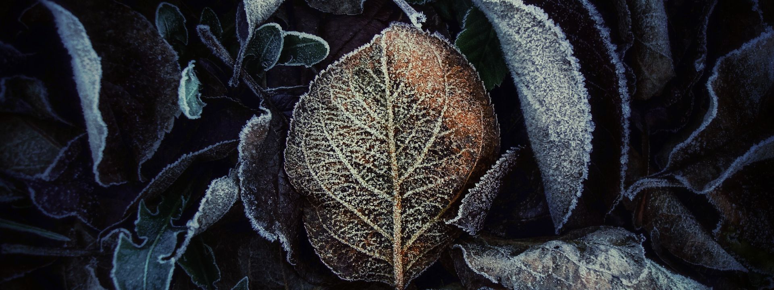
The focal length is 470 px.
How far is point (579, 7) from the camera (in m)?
0.11
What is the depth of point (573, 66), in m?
0.11
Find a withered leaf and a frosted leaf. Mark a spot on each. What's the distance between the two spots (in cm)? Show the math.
Withered leaf: pixel (682, 233), depth: about 13.2 cm
Frosted leaf: pixel (267, 182), depth: about 11.6 cm
Difference in the image plane: about 11.3 cm
Depth difference = 13.2 - 11.6 = 1.6 cm
Distance = sqrt(difference in the image plane^2 + depth difference^2) = sqrt(11.3^2 + 1.6^2) = 11.4 cm
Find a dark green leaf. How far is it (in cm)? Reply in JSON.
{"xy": [482, 48], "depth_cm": 13.1}
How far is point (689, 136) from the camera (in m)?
0.12
